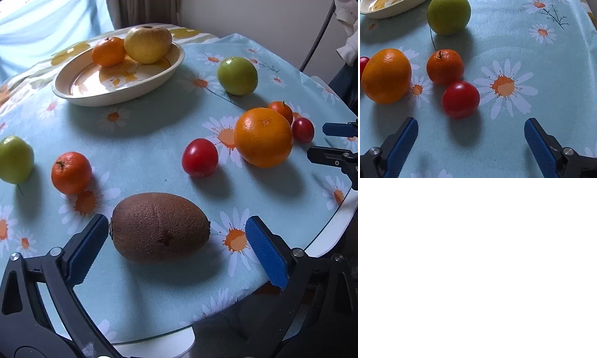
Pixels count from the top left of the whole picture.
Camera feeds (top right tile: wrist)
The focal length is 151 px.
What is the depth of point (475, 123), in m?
0.131
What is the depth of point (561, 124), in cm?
12.1
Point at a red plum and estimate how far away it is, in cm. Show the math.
Location: (460, 99)
Opposite edges: (448, 115), (471, 84)
Size in pixels = √((471 - 448)² + (115 - 84)²) = 39 px
Physical size ≈ 3.2 cm
Distance = focal length · physical size / size in pixels = 151 · 3.2 / 39 = 12.4 cm
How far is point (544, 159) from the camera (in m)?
0.073
